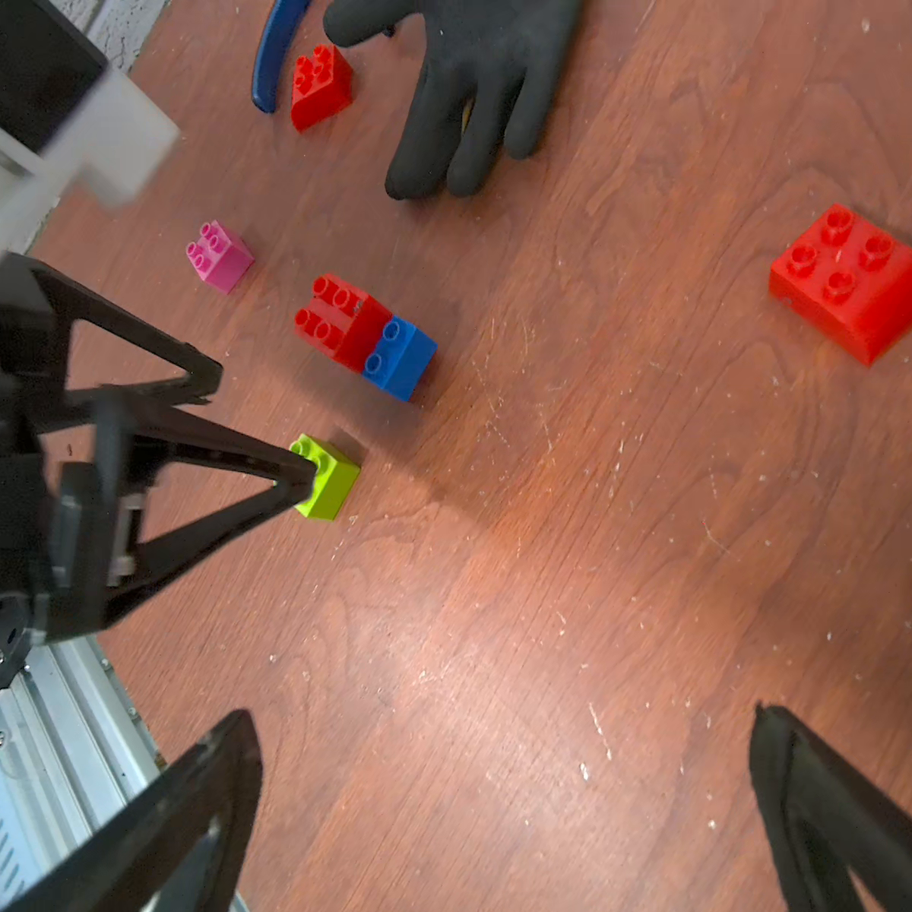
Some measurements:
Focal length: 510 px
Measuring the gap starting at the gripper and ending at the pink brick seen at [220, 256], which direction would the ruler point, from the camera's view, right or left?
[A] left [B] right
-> [A] left
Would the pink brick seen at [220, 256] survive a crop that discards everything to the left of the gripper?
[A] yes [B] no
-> [B] no
